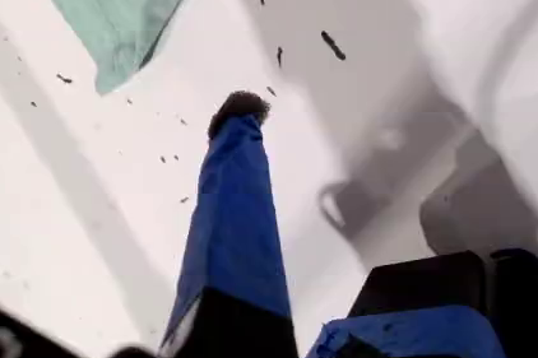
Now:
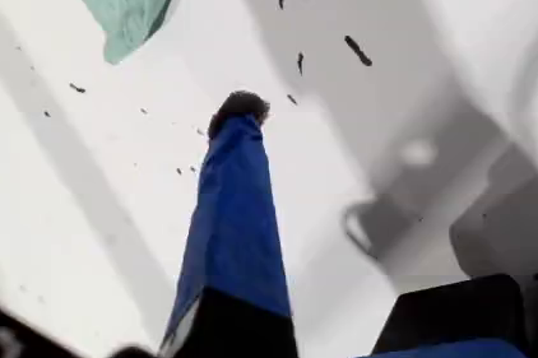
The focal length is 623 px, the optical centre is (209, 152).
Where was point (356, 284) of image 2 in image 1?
[332, 263]
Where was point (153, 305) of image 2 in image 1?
[138, 288]
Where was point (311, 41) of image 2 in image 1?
[292, 34]
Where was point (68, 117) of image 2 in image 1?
[55, 108]
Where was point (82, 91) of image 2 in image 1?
[69, 81]
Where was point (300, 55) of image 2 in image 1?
[279, 49]
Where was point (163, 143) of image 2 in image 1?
[150, 131]
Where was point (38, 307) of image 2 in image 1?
[23, 293]
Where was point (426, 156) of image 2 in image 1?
[397, 140]
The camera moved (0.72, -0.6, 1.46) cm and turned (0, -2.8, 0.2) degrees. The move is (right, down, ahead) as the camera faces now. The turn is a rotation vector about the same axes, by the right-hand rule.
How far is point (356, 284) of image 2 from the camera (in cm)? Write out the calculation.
Match in image 1: (332, 263)
Lens distortion: small
With the camera's turn undone = (332, 263) rotated by (0, 2.8, -0.2) degrees = (364, 264)
Disparity in y = 264 - 284 = -20 px
Pixels from centre = 264 - 152 = 112 px
Depth = (focal length × move down - pixels from centre × move ahead) / disparity = (623 × (-0.6) - 112 × 1.46) / (-20) = (-373.8 - 163.52) / (-20) = -537.32 / (-20) = 26.9 cm
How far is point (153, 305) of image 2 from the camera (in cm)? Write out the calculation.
Match in image 1: (138, 288)
Lens distortion: small
With the camera's turn undone = (138, 288) rotated by (0, 2.8, -0.2) degrees = (169, 288)
Disparity in y = 288 - 305 = -17 px
Pixels from centre = 288 - 152 = 136 px
Depth = (focal length × move down - pixels from centre × move ahead) / disparity = (623 × (-0.6) - 136 × 1.46) / (-17) = (-373.8 - 198.56) / (-17) = -572.36 / (-17) = 33.7 cm
